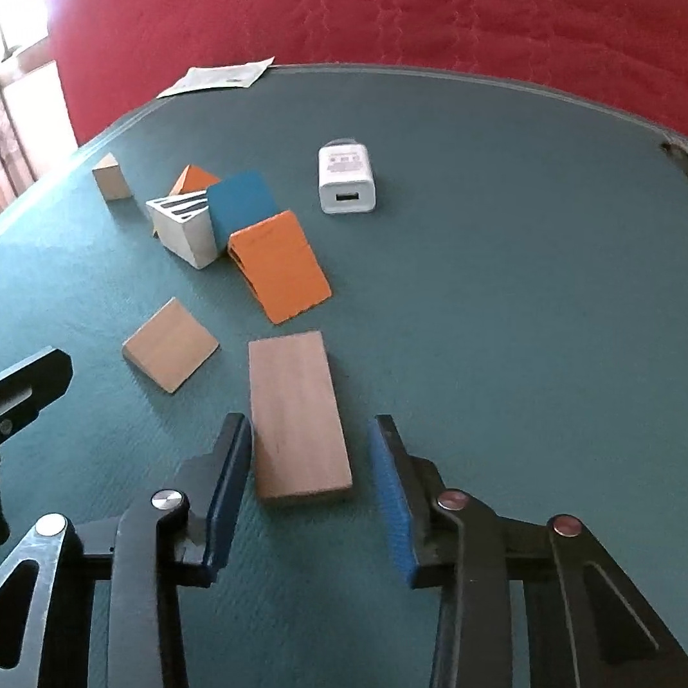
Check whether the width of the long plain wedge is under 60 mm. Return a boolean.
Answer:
true
